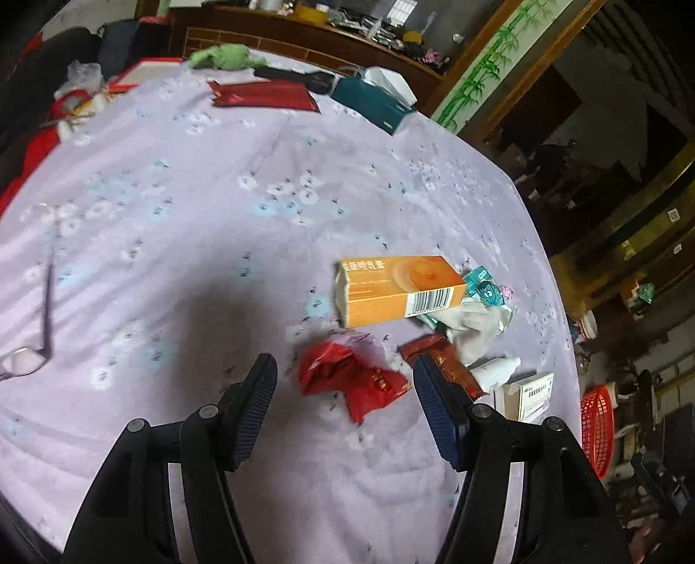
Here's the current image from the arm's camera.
Q1. How far is it from the grey-white wad @ <473, 321> over to the dark red packet @ <447, 360> in centimeters?
A1. Close to 4.2cm.

Q2. What's the z-distance of the crumpled red wrapper @ <347, 378> from the camera in centimeters?
A2. 16.5cm or so.

Q3. the depth at the white bottle @ <494, 369> in centimeters?
A3. Somewhere near 22.1cm.

Q4. The teal tissue box @ <377, 102> is how far from the camera in centimeters?
A4. Somewhere near 38.0cm.

Q5. how about the dark red packet @ <447, 360>, is it farther than 10cm from the camera
(Y/N)
A5. Y

